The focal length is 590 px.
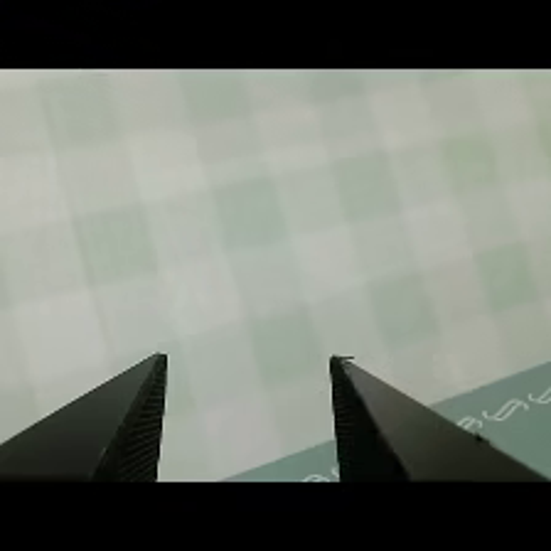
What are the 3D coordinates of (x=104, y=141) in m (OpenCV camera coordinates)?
(-0.086, -0.081, 0.333)

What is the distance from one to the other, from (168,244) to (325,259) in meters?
0.094

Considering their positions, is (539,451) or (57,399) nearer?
(57,399)

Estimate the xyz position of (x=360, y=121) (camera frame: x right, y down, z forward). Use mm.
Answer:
(66, -104, 374)

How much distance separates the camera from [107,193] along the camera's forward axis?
1.080 feet

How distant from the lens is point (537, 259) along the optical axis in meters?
0.393

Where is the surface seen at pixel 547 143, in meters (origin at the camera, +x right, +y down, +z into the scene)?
(0.200, -0.097, 0.407)

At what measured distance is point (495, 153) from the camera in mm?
396

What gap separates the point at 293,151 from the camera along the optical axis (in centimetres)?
36.0

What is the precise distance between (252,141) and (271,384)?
0.145 m

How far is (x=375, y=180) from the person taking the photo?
1.217 feet

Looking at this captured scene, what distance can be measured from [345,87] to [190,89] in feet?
0.326

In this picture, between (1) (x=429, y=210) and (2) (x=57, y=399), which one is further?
(1) (x=429, y=210)

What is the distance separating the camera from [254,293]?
0.342m

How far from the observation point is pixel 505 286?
0.383 meters

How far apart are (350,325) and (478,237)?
0.356ft

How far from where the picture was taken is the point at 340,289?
0.355m

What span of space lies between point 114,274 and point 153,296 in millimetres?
25

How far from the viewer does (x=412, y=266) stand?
0.369 meters

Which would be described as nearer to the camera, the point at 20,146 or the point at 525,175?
the point at 20,146

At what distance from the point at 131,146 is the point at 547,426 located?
0.309 metres
